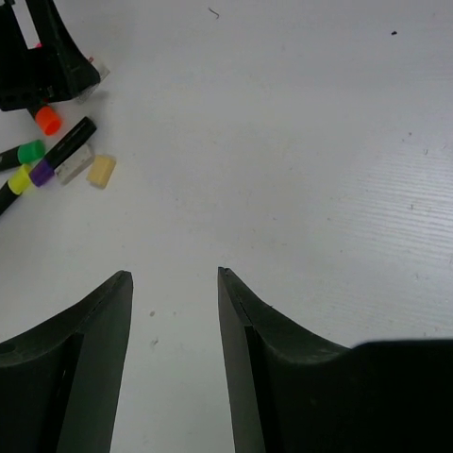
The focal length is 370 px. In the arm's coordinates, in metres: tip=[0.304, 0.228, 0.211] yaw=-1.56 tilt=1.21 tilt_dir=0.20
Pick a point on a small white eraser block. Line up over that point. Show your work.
Small white eraser block: pixel (82, 159)
Where the gripper would land: (285, 310)
Offset right in the image ≈ -0.212 m
Offset up in the image ≈ 0.177 m
Image right, in the arm's axes = (cos(yaw), sin(yaw)) = (cos(-1.56), sin(-1.56)) = (0.011, -1.000)
Image up, in the arm's axes = (-sin(yaw), cos(yaw)) = (1.000, 0.011)
Move = offset right × image right + offset up × image up = -0.212 × (0.011, -1.000) + 0.177 × (1.000, 0.011) = (0.175, 0.214) m
New position = tip + move = (0.304, 0.228) + (0.175, 0.214) = (0.479, 0.442) m
Length of the move = √(0.175² + 0.214²) = 0.276 m
Already lined up (within 0.02 m)? 0.276 ≥ 0.02, so no
